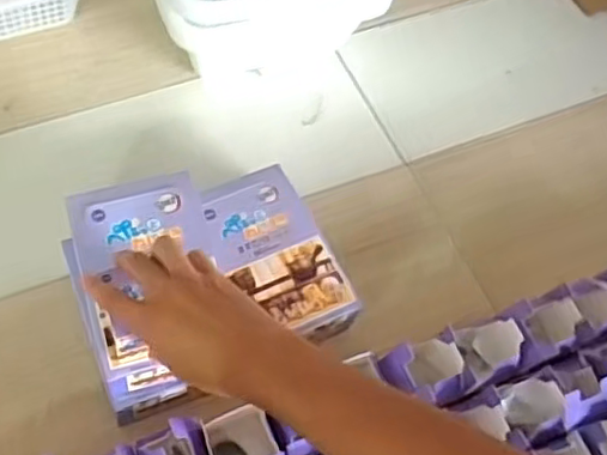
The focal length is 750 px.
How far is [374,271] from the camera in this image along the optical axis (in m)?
0.855

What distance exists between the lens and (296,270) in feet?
2.457

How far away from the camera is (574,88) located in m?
1.013

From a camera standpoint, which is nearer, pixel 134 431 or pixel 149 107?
pixel 134 431

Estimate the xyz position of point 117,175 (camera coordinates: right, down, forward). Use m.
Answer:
(-0.218, -0.061, 0.859)

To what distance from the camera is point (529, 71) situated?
102.3 centimetres

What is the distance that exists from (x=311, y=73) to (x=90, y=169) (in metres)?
0.298

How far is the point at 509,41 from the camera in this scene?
103.1cm

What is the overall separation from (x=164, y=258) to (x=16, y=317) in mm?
274

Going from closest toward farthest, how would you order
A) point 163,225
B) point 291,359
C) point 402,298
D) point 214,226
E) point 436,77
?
point 291,359 → point 163,225 → point 214,226 → point 402,298 → point 436,77

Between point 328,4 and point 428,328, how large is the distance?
40.4cm

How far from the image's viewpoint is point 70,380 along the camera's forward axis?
71.6 centimetres

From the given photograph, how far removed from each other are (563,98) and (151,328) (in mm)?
701

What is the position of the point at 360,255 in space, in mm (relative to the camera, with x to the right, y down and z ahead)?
(63, 32, 863)

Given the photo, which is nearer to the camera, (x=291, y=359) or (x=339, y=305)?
(x=291, y=359)

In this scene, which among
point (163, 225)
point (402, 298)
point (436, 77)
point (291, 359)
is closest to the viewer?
point (291, 359)

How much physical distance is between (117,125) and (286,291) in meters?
0.299

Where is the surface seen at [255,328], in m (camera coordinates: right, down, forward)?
(-0.032, 0.064, 0.480)

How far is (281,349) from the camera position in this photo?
1.500ft

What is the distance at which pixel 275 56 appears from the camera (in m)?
0.923

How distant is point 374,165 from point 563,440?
1.208ft

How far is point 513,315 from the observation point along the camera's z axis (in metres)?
0.746

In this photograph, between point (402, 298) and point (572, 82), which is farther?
point (572, 82)
